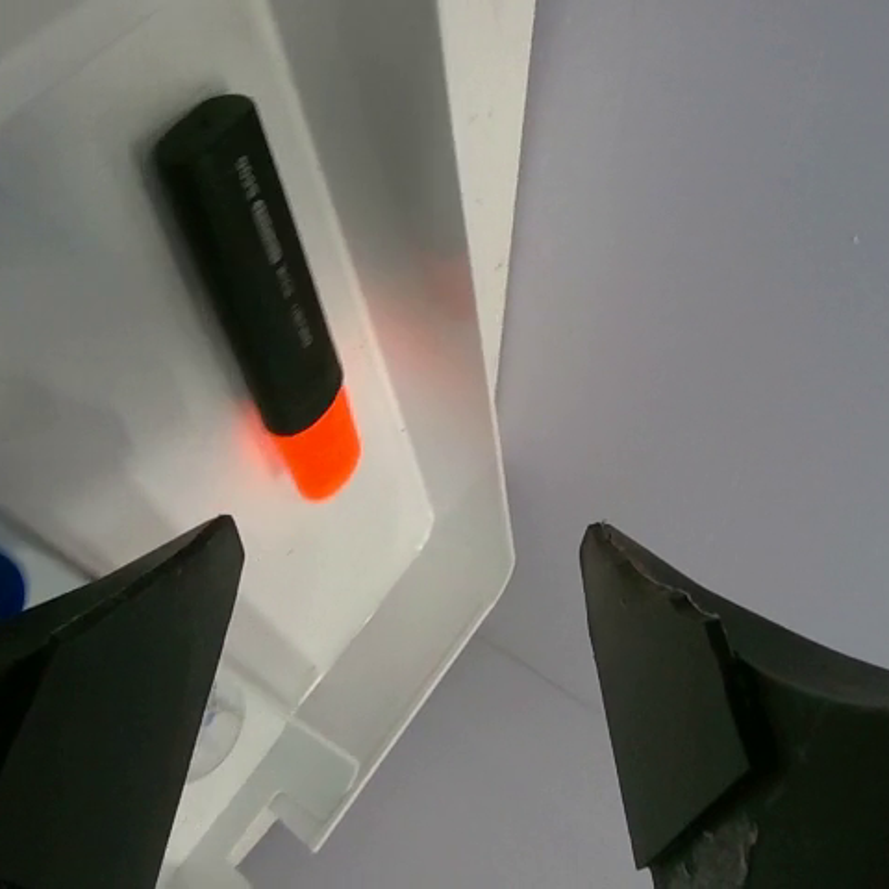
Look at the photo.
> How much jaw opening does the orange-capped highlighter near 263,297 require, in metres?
It measures about 0.021 m.
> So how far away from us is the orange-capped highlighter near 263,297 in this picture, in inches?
Roughly 5.7 in.
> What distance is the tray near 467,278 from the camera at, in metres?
That's 0.164 m.
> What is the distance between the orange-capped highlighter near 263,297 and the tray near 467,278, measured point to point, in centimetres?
About 4.6 cm.
